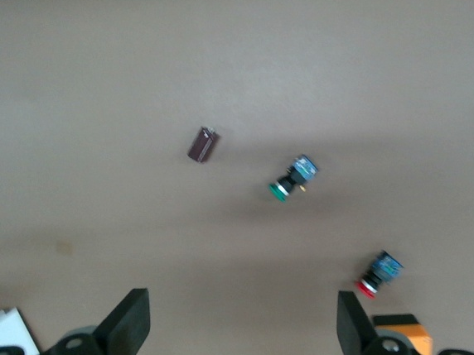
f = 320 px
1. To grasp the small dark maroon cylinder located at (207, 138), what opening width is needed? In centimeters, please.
3cm.
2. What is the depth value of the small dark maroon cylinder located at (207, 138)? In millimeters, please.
493mm.
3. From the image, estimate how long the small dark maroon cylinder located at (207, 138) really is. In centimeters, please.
5cm.
